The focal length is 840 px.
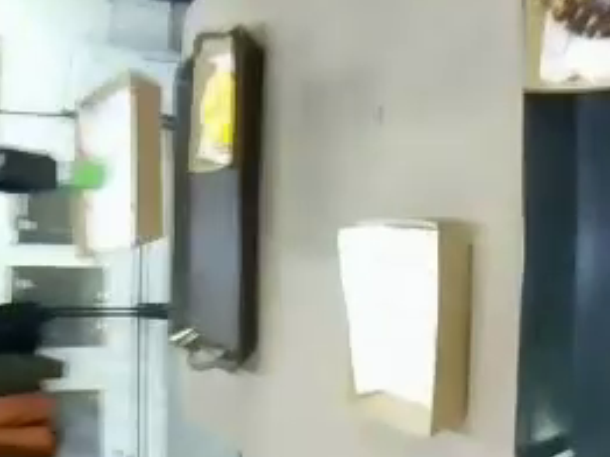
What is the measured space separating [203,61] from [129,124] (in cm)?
38.0

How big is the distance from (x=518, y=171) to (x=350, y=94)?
0.802 feet

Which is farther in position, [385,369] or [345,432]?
[345,432]

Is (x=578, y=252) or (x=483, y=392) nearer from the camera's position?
(x=578, y=252)

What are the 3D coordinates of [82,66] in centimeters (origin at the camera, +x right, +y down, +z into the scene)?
(-113.0, -82.1, 414.5)

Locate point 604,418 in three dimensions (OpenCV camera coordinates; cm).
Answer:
(16.0, 10.2, 42.7)

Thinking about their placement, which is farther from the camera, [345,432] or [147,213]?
[345,432]

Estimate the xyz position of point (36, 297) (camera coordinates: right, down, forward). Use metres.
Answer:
(-1.366, 0.340, 4.139)

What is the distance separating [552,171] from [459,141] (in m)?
0.123

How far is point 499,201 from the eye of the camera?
1.740 feet

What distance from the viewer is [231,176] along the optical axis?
98.6cm

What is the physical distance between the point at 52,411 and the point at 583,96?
4.156 meters

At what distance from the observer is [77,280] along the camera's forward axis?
422.3 cm

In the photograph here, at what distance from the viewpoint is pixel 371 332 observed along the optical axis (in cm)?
64.2

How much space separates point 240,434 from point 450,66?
0.539 m

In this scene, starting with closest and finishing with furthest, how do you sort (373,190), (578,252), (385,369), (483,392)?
(578,252) → (483,392) → (385,369) → (373,190)

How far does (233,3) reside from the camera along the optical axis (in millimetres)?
1026

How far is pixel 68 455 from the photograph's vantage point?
423.6 centimetres

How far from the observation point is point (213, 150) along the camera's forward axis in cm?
97.7

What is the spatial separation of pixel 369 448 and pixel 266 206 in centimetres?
30.9

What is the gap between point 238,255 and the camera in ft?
2.949

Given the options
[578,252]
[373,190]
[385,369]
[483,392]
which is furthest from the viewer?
[373,190]

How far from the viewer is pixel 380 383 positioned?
0.640 metres
